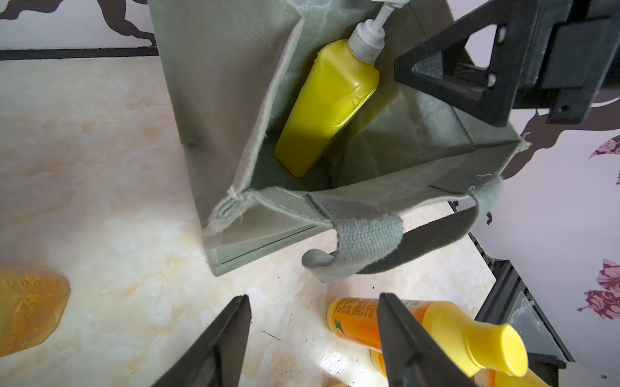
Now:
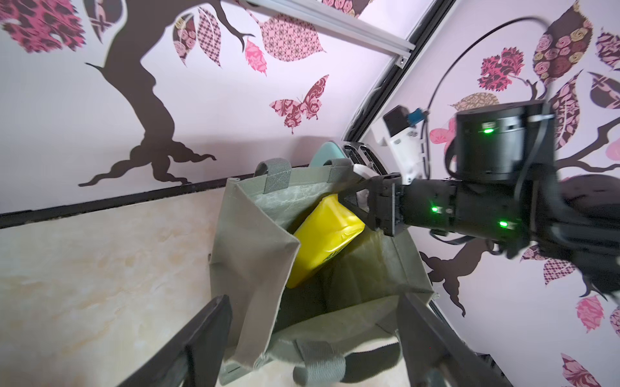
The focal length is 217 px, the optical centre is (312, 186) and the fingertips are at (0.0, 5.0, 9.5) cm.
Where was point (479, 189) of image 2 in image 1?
out of view
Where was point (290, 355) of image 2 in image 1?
[301, 208]
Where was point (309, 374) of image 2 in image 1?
[341, 239]
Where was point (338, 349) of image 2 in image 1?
[386, 208]
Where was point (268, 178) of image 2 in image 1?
out of view
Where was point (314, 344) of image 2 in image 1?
[341, 203]
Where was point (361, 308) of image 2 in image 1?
[398, 174]
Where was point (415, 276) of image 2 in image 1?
[484, 127]
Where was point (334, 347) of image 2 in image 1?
[376, 208]
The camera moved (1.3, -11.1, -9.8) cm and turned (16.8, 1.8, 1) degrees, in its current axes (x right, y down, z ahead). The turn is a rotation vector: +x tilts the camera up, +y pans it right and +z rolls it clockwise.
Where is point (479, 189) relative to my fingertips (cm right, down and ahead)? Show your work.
Same point in image 1: out of view, so can't triangulate
Estimated depth ≈ 21.6 cm
Right of the camera = (x − centre x) × depth / focal length = (479 − 312) × 21.6 / 217 = 16.6 cm
Down from the camera = (y − centre y) × depth / focal length = (189 − 186) × 21.6 / 217 = 0.3 cm
Offset = (right, down, depth) − fingertips = (16.6, 0.3, 21.6) − (0.0, 5.0, 9.5) = (16.6, -4.7, 12.1) cm
If I closed now, would that point be between the fingertips? no
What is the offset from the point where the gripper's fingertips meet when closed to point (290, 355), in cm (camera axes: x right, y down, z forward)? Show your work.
Same point in image 1: (301, 208)
Lens distortion: small, but non-square pixels can throw off triangulation
Estimated depth ≈ 20.4 cm
Right of the camera ≈ -2.1 cm
Down from the camera ≈ 15.0 cm
Offset = (right, down, depth) − fingertips = (-2.1, 15.0, 20.4) − (0.0, 5.0, 9.5) = (-2.1, 10.0, 10.9) cm
If I closed now, would that point be between the fingertips? no
